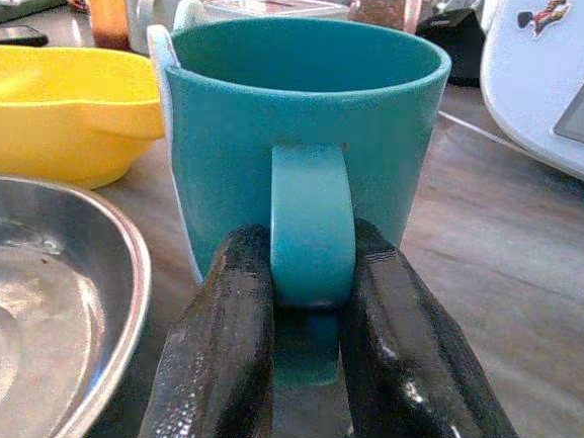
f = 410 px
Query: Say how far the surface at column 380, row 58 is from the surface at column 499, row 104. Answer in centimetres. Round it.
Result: 16
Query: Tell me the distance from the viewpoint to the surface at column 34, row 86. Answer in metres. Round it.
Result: 0.25
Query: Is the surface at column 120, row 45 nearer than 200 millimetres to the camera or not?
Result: nope
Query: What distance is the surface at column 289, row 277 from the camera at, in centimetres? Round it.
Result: 7
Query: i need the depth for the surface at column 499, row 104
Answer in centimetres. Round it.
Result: 27
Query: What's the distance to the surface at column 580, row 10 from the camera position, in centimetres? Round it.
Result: 25
